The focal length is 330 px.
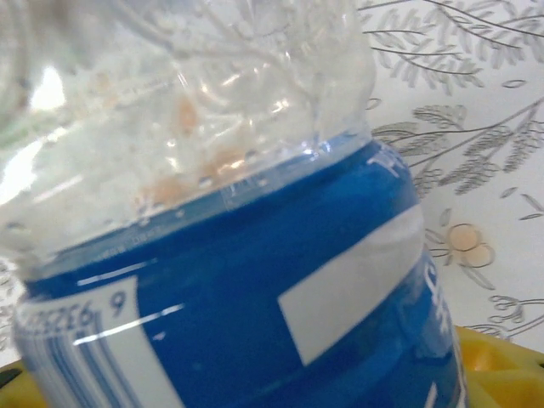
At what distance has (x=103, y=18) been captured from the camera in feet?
0.621

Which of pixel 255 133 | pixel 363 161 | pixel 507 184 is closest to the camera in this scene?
pixel 507 184

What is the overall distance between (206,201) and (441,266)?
106mm

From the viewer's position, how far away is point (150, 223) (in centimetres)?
18.0

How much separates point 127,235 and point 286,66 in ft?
0.403

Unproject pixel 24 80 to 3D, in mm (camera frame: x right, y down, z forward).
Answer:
(-170, -84, 222)

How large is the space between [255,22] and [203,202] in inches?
3.39

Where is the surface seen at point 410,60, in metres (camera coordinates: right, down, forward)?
(0.051, -0.053, 0.122)

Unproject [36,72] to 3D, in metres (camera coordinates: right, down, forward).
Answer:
(-0.159, -0.087, 0.218)

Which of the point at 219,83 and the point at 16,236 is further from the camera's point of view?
the point at 16,236

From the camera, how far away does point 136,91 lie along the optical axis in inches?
7.28

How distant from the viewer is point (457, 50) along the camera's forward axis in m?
0.115

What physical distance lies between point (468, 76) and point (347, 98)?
0.043 meters

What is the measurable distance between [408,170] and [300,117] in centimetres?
5.0

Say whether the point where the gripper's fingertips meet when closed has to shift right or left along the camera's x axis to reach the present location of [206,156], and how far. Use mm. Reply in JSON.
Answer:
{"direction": "left", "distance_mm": 35}

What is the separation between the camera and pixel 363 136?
13.4 cm

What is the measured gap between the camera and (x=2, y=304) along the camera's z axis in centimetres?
26.4

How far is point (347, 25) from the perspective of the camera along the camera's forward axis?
13.1cm

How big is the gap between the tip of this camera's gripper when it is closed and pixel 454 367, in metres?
0.046

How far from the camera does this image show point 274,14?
5.63 inches

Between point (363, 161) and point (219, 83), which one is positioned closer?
point (363, 161)

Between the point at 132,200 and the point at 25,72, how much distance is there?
0.124 meters

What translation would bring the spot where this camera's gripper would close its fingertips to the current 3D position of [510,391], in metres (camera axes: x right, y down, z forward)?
(0.038, -0.005, -0.039)

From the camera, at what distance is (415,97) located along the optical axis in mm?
122

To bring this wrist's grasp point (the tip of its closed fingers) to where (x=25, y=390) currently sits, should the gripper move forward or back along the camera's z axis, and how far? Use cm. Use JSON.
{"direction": "back", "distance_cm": 3.6}

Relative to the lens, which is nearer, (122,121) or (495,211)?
(495,211)

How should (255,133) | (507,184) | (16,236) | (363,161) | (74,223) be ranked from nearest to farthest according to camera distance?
(507,184) < (363,161) < (255,133) < (74,223) < (16,236)
